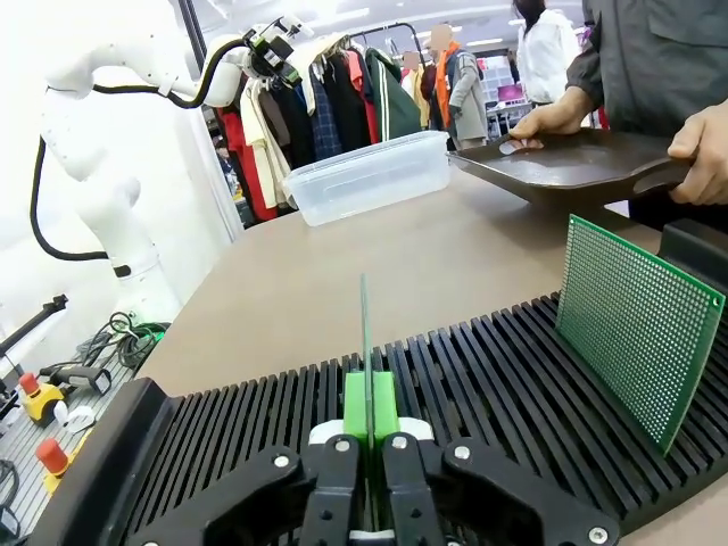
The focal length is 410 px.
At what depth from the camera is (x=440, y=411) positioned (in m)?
0.210

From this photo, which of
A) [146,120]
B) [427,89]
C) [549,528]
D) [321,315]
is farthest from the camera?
[427,89]

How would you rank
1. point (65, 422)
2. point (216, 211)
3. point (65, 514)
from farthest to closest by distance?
point (216, 211), point (65, 422), point (65, 514)

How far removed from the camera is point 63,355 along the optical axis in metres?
1.058

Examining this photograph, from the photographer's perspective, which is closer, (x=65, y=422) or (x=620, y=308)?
(x=620, y=308)

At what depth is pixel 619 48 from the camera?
0.434 m

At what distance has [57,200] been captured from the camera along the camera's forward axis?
1230 millimetres

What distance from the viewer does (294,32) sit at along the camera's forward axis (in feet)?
2.456

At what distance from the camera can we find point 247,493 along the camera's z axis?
0.092 m

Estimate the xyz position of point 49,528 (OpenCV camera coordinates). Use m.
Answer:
(-0.173, 0.134, 0.146)

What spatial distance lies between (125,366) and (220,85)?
64.8 cm

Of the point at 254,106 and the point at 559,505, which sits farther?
the point at 254,106

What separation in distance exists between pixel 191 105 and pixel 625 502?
923mm

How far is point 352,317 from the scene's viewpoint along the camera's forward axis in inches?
15.05

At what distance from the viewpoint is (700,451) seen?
0.416ft

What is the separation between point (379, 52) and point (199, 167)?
1.051 meters

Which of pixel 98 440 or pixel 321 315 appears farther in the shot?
pixel 321 315

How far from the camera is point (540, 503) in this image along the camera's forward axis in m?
0.082

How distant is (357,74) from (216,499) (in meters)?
1.911

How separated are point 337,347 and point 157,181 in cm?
181.1

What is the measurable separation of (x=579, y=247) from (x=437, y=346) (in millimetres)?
111

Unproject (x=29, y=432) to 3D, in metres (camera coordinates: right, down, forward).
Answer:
(-0.674, 0.298, 0.583)

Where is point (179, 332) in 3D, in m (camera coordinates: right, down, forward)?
(-0.234, 0.061, 0.479)
